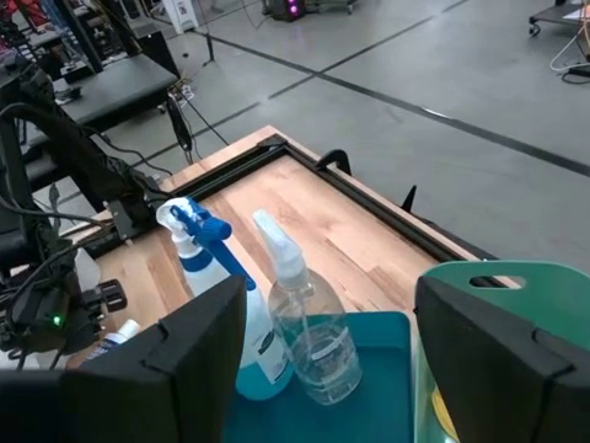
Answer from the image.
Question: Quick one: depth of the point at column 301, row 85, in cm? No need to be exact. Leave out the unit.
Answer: 350

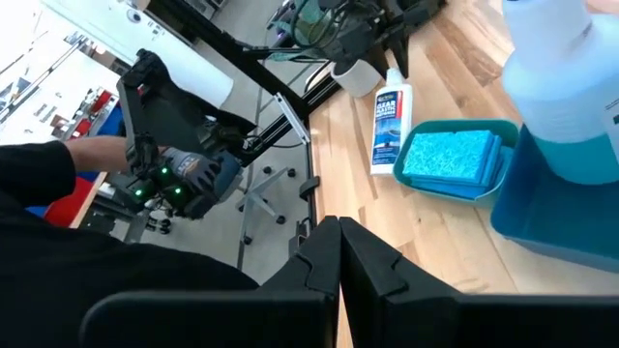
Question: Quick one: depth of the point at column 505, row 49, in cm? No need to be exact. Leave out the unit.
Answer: 49

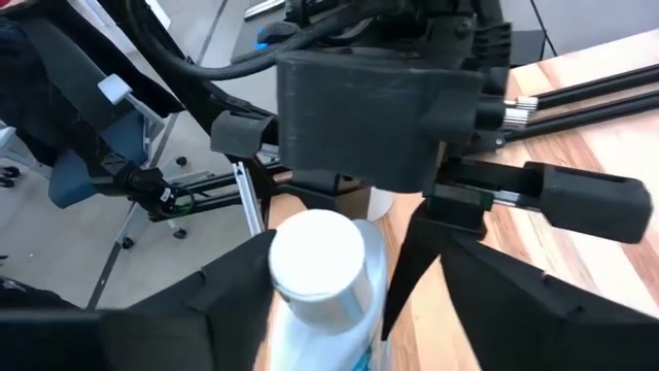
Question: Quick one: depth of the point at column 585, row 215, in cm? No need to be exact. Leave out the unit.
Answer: 11

